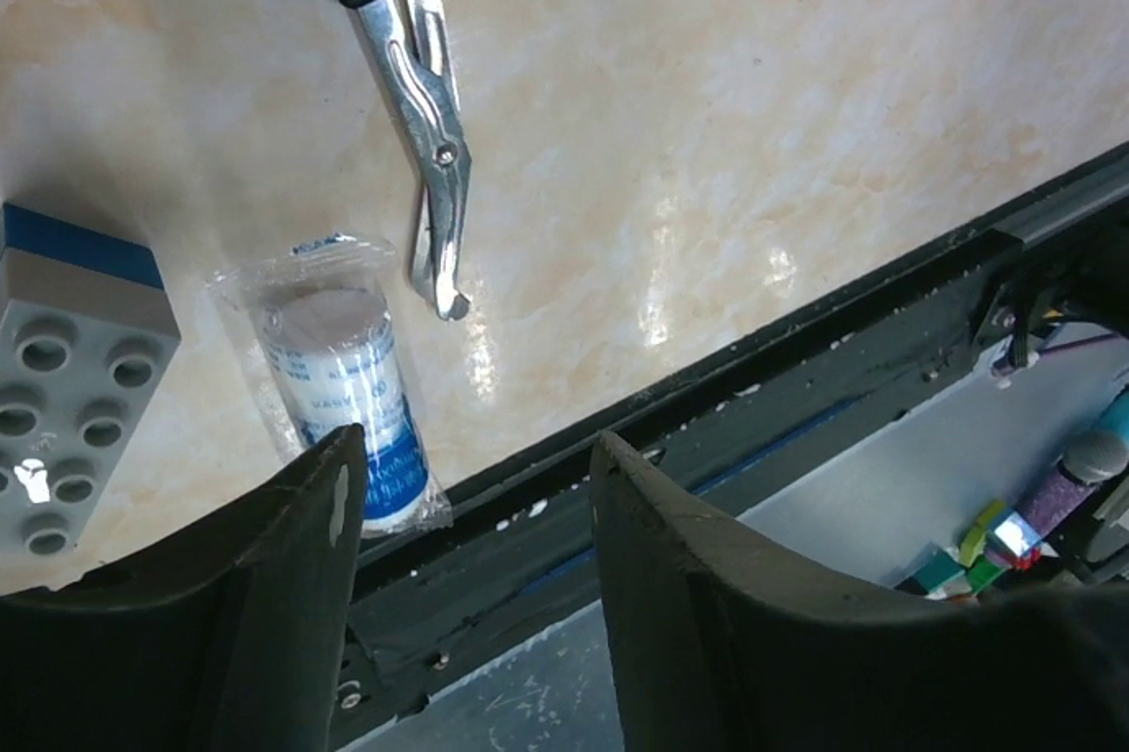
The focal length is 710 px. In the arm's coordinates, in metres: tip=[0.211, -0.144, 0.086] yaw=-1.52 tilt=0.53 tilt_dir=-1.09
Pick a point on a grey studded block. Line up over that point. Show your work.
Grey studded block: pixel (36, 398)
Where the gripper would land: (379, 326)
Error right in the picture ≈ -0.075 m
Error up in the picture ≈ 0.017 m (measured in the arm's xy plane; from this camera angle, the point appears below the landing spot)
Picture right, in the arm's axes = (cos(yaw), sin(yaw)) = (cos(-1.52), sin(-1.52)) = (0.051, -0.999)
Picture up, in the arm's axes = (-sin(yaw), cos(yaw)) = (0.999, 0.051)
Move = error right · picture right + error up · picture up = -0.075 · (0.051, -0.999) + 0.017 · (0.999, 0.051) = (0.013, 0.076) m
Target = tip + move = (0.211, -0.144) + (0.013, 0.076) = (0.224, -0.068) m
Length of the move = √(0.013² + 0.076²) = 0.077 m
Lined up already (within 0.02 m)? 0.077 ≥ 0.02, so no
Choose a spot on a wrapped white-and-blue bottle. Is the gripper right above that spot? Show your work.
Wrapped white-and-blue bottle: pixel (343, 382)
Where the gripper would land: (379, 326)
Error right in the picture ≈ -0.013 m
Error up in the picture ≈ -0.012 m
Picture right, in the arm's axes = (cos(yaw), sin(yaw)) = (cos(-1.52), sin(-1.52)) = (0.051, -0.999)
Picture up, in the arm's axes = (-sin(yaw), cos(yaw)) = (0.999, 0.051)
Move = error right · picture right + error up · picture up = -0.013 · (0.051, -0.999) + (-0.012) · (0.999, 0.051) = (-0.013, 0.012) m
Target = tip + move = (0.211, -0.144) + (-0.013, 0.012) = (0.198, -0.132) m
Length of the move = √((-0.013)² + 0.012²) = 0.018 m
Lined up (within 0.02 m)? 0.018 < 0.02, so yes
